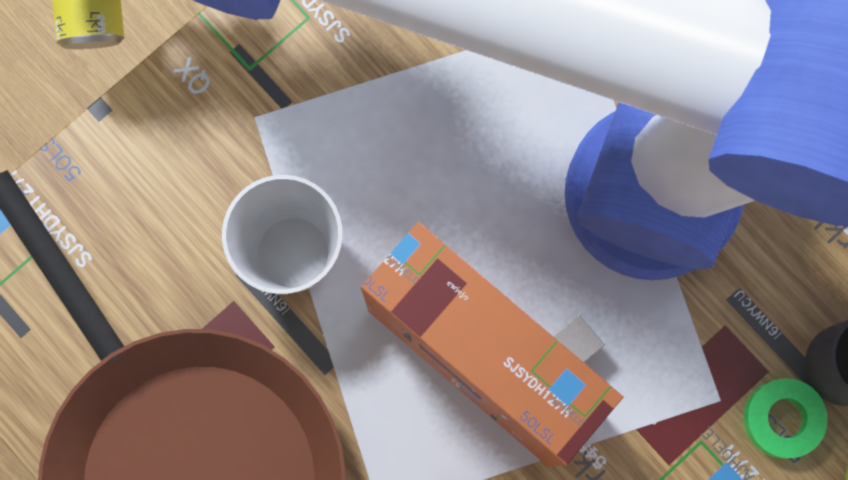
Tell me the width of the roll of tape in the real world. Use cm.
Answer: Around 6.7 centimeters across.
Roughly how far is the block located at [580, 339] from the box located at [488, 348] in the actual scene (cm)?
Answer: Close to 15.3 centimeters.
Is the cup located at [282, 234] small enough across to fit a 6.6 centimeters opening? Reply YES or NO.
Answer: NO
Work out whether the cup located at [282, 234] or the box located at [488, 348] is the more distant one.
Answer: The cup is the farther one.
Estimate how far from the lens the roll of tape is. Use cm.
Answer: Roughly 119.8 centimeters.
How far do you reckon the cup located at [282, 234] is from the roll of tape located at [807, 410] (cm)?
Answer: Approximately 44.9 centimeters.
